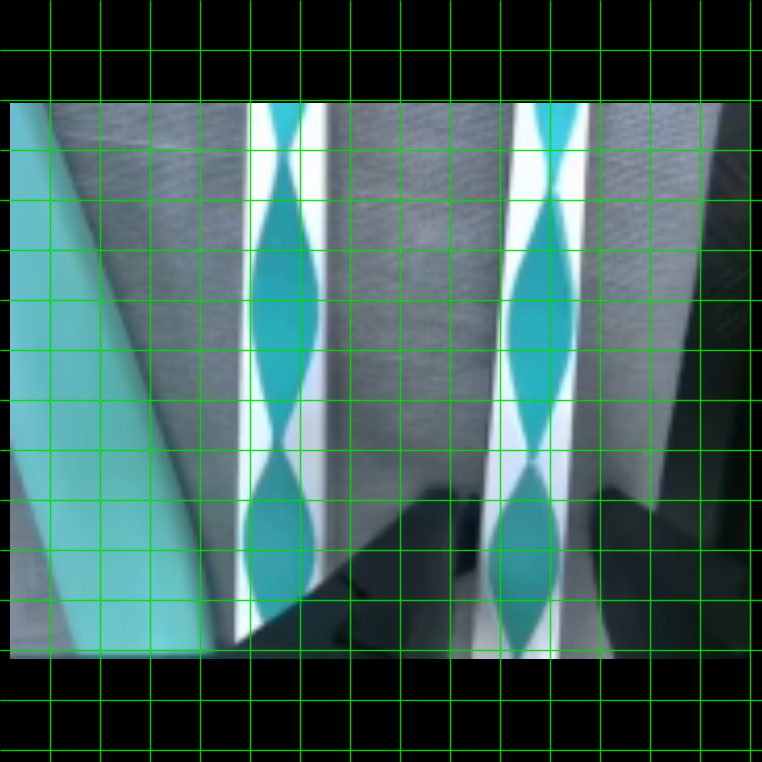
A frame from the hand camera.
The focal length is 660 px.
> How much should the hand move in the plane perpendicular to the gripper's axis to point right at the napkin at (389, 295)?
The end effector points straight at the napkin at (389, 295) after shifting 2.2 centimeters to the left and 4.0 centimeters up.
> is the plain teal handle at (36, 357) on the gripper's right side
No.
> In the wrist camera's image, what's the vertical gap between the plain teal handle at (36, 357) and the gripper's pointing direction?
The gripper's vertical error to the plain teal handle at (36, 357), expressed in its own frame, is 3.3 centimeters up.
